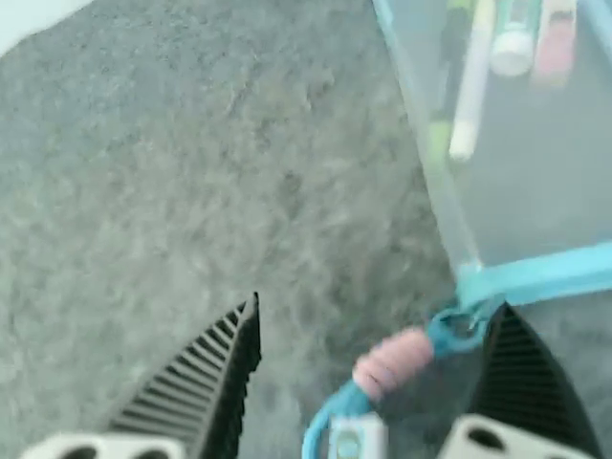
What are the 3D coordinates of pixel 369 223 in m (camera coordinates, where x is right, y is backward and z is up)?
(0.031, -0.206, 0.004)

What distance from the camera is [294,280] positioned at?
0.674ft

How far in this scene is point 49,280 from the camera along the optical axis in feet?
0.809

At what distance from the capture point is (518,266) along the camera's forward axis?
168 millimetres

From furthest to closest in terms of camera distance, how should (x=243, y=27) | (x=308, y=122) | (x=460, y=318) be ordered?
(x=243, y=27) > (x=308, y=122) > (x=460, y=318)

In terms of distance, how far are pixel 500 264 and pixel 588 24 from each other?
0.135m

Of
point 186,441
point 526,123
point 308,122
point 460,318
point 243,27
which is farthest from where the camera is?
point 243,27

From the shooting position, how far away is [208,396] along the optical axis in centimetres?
8.6

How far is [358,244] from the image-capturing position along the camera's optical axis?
8.00 inches

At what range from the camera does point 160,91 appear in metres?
0.285

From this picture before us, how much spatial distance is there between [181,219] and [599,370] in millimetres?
202

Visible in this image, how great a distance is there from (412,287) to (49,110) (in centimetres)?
28.0

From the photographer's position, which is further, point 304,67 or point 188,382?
point 304,67

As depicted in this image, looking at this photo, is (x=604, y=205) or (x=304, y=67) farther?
(x=304, y=67)

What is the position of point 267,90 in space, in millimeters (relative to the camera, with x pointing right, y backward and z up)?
(-22, -258, 84)

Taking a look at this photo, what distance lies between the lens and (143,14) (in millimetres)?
325

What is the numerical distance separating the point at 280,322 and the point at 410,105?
129mm

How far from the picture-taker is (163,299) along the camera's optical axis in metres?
0.221

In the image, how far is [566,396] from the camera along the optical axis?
0.080m

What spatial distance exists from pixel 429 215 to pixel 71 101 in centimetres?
26.0

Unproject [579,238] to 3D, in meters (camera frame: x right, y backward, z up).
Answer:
(0.112, -0.178, -0.003)

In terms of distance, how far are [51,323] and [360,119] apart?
0.200m

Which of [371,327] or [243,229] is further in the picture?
[243,229]
